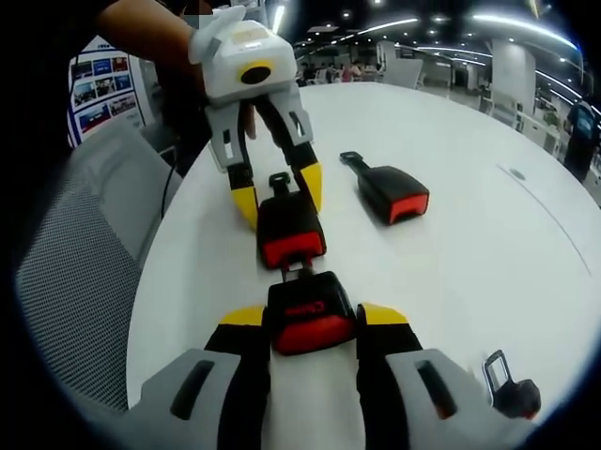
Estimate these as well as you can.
How do the spot at pixel (366, 175) and the spot at pixel (341, 277) compare, which is closer to the camera? Answer: the spot at pixel (341, 277)
Is the spot at pixel (397, 282) at a shallower depth than the spot at pixel (212, 214)? Yes or no? Answer: yes
Distance of the spot at pixel (397, 282) relative to the spot at pixel (236, 324)? Answer: 11.7 cm
Ranking the spot at pixel (251, 262) and the spot at pixel (236, 324) by distance from the camera, which comes out farther? Answer: the spot at pixel (251, 262)
How far away from the viewer does the spot at pixel (195, 225) sit? Answer: 22.1 cm
